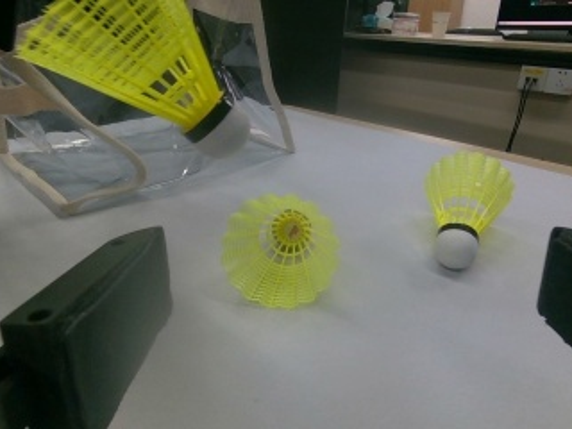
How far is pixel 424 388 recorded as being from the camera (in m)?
0.168

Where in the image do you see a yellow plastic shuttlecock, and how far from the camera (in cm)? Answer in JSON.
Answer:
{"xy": [133, 54], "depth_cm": 14.3}

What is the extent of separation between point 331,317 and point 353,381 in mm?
43

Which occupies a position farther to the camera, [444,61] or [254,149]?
[444,61]

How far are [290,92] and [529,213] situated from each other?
3.573 ft

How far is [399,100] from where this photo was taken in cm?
175.6

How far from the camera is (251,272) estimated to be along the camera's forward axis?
0.748ft

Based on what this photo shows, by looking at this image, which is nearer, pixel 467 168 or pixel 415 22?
pixel 467 168

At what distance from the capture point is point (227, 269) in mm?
221

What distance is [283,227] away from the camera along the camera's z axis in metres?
0.253

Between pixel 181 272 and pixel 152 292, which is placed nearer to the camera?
pixel 152 292

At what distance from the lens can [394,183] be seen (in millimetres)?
372

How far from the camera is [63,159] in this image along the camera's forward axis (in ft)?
1.466

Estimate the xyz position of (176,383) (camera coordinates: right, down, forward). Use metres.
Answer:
(-0.049, 0.076, 0.179)

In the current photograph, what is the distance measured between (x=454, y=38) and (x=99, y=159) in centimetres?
155.0

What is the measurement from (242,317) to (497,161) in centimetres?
20.3

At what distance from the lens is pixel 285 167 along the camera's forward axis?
41.8cm

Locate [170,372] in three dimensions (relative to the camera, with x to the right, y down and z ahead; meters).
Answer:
(-0.053, 0.074, 0.184)
